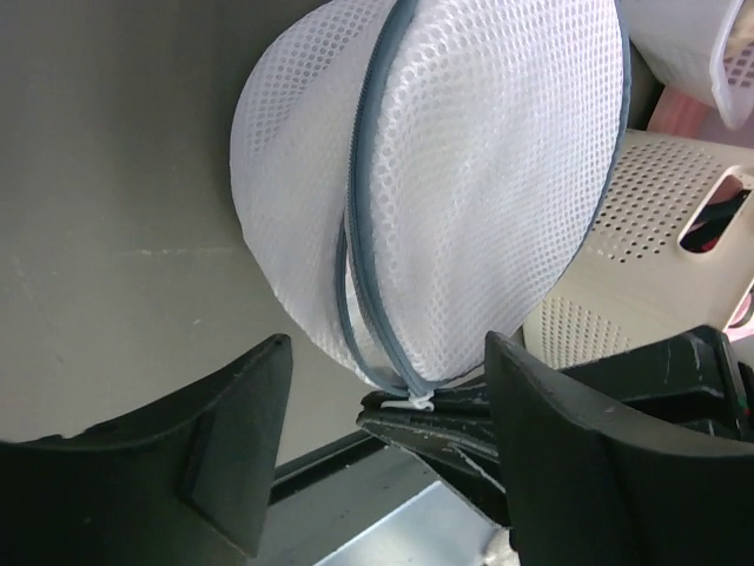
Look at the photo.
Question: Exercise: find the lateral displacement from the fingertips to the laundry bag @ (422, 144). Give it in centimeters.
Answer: right by 1.1

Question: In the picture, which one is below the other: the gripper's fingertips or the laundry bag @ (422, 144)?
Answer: the gripper's fingertips

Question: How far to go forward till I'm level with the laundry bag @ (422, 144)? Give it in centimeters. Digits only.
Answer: 4.3

